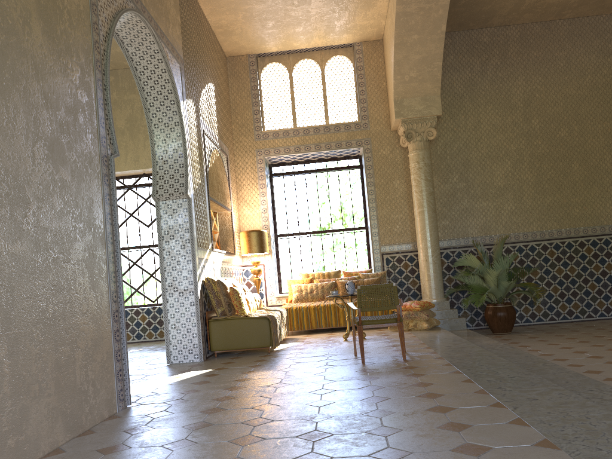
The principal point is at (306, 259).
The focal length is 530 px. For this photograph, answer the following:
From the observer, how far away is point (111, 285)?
6313 millimetres

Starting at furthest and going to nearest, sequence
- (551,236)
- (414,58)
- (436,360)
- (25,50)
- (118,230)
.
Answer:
1. (551,236)
2. (414,58)
3. (436,360)
4. (118,230)
5. (25,50)

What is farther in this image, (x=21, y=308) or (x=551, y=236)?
(x=551, y=236)

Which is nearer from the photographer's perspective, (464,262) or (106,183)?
(106,183)

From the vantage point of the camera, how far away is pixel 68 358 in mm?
5213

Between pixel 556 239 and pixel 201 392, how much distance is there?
11346 millimetres

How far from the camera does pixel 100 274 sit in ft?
19.9

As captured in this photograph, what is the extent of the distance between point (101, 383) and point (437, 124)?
39.0ft

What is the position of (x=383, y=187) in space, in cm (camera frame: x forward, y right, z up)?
(1483, 217, 201)

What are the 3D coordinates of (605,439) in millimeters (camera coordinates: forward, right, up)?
(3902, 2206, -1331)

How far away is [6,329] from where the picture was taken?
4.30 meters

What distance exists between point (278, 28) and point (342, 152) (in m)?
3.72

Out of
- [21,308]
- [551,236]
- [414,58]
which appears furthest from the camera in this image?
[551,236]

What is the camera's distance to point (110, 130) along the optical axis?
669 centimetres

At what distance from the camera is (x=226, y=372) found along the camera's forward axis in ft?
27.7

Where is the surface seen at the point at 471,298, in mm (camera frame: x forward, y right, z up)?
(12296, 3840, -917)

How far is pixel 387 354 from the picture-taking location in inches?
351

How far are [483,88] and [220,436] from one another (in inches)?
516

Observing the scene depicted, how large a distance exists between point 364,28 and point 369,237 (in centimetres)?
570

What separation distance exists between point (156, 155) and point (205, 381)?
15.3 ft

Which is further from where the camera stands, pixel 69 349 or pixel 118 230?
pixel 118 230

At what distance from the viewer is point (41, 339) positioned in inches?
188

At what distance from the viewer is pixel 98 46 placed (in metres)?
6.55
